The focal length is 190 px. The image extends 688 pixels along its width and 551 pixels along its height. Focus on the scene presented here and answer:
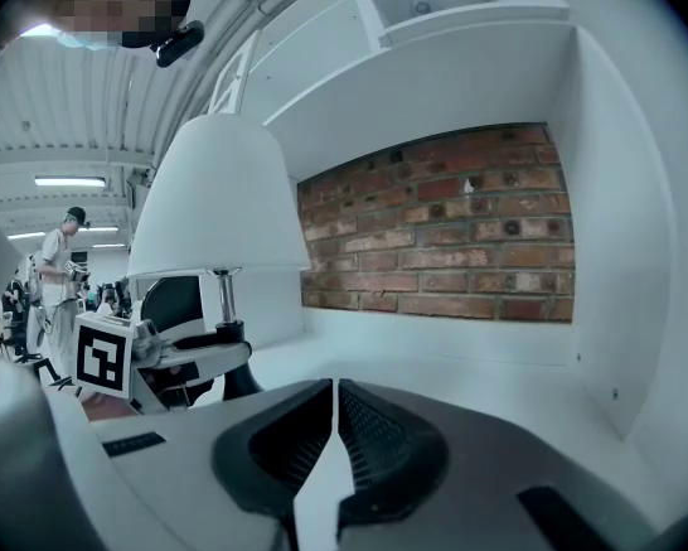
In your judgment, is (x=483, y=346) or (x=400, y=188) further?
(x=400, y=188)

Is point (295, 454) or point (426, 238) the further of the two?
point (426, 238)

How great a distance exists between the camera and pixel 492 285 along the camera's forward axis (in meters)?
0.373

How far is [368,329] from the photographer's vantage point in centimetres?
47.0

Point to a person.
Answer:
(59, 265)

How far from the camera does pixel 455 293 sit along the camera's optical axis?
1.378ft

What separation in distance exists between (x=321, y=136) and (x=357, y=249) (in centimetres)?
31.2

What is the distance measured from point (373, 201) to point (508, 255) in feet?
1.218

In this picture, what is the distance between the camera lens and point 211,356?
0.162m

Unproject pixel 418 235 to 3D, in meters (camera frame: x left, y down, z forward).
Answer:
(-0.190, -0.104, 0.465)

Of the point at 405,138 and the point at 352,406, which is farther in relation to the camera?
the point at 405,138

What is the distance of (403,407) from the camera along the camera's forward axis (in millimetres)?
68

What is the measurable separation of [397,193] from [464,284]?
0.289 metres

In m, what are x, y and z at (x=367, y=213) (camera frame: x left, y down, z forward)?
(-0.068, -0.180, 0.543)

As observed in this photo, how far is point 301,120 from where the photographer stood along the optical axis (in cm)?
32.6

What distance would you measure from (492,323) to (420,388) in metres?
0.199

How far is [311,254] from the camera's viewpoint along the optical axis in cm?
66.9

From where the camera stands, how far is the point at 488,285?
37.8cm
